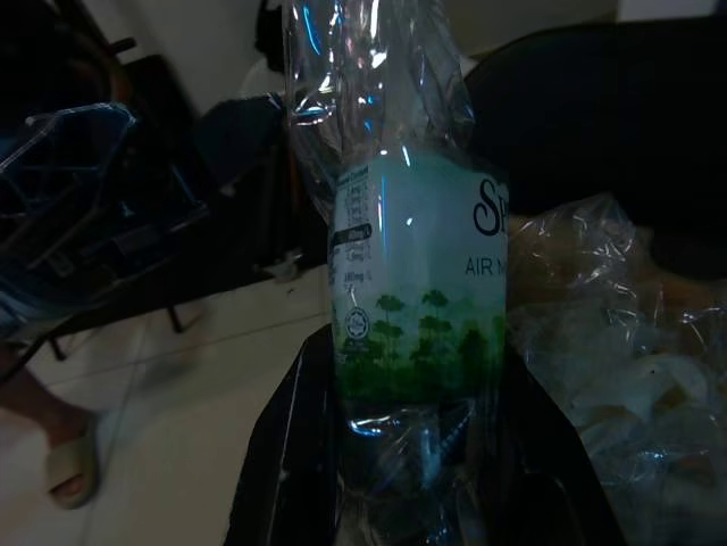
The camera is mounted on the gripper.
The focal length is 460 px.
The spot at (341, 330) appears at a camera distance of 3 inches.
The photo places the spot at (493, 391) at a depth of 3 inches.
As far as I can tell, the spot at (365, 460) is 3 inches from the camera.
The spot at (370, 104) appears at a camera distance of 3 inches.
Looking through the camera, the spot at (407, 151) is about 3 inches away.
